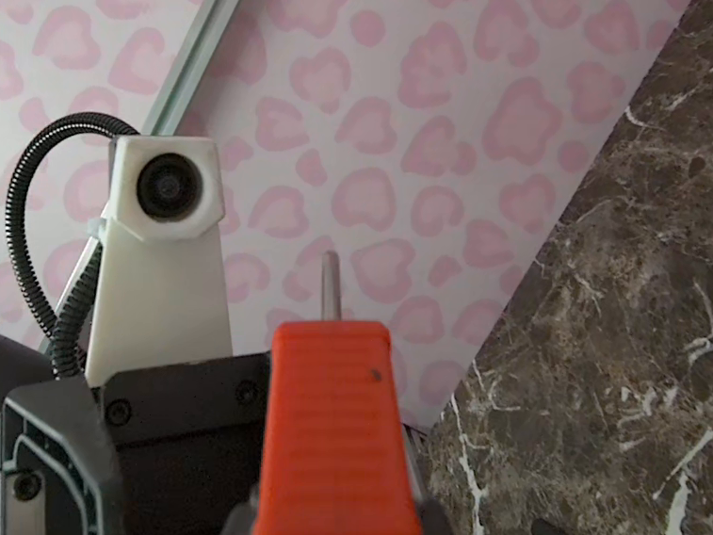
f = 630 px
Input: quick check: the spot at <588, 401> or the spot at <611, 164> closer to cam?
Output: the spot at <588, 401>
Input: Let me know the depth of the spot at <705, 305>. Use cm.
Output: roughly 44.3 cm
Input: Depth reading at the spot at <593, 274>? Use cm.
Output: roughly 56.2 cm
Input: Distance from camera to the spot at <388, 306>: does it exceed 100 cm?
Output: no
